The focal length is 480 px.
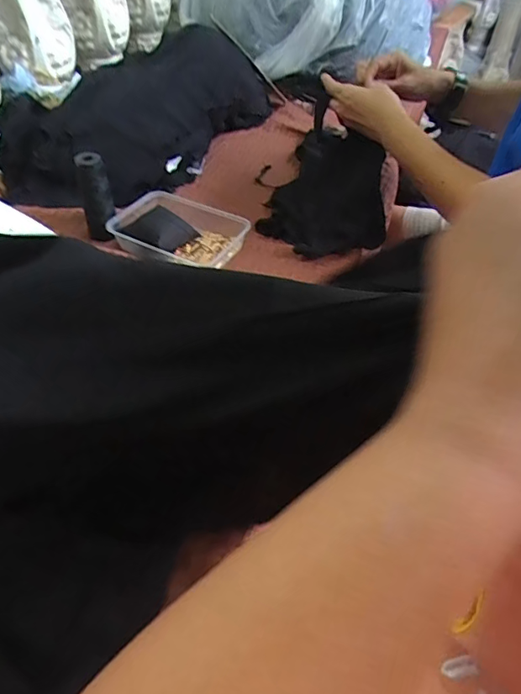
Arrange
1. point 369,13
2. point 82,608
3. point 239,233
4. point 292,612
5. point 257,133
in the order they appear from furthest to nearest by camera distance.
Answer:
point 369,13 > point 257,133 > point 239,233 > point 82,608 > point 292,612

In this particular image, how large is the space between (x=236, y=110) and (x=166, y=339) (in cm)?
86.0

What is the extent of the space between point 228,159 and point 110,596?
0.788 meters

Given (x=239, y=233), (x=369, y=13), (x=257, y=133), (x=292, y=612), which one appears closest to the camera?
(x=292, y=612)

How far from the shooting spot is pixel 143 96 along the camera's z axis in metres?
0.774

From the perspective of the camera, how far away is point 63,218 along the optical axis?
0.709 meters

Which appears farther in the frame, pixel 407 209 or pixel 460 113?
pixel 407 209

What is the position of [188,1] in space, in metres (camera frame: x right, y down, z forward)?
(-0.182, -0.875, 1.218)

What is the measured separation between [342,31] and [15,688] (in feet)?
4.262

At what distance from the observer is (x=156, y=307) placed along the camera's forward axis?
28.8cm

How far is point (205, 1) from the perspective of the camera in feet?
3.856

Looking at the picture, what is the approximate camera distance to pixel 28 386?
0.301 metres

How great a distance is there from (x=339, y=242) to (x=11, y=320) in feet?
1.598

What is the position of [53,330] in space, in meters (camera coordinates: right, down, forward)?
(-0.132, -0.010, 0.307)

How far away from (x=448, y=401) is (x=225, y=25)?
4.303ft

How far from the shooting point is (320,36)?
1.100m

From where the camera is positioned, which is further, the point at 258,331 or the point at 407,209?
the point at 407,209

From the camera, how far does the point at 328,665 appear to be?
0.352ft

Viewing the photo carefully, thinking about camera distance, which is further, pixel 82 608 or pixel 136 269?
pixel 82 608

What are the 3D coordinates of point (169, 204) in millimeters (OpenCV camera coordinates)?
(-137, -214, 724)

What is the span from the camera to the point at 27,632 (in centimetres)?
34.3

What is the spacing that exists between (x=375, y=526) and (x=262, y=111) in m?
1.107

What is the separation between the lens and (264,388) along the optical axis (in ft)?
0.863
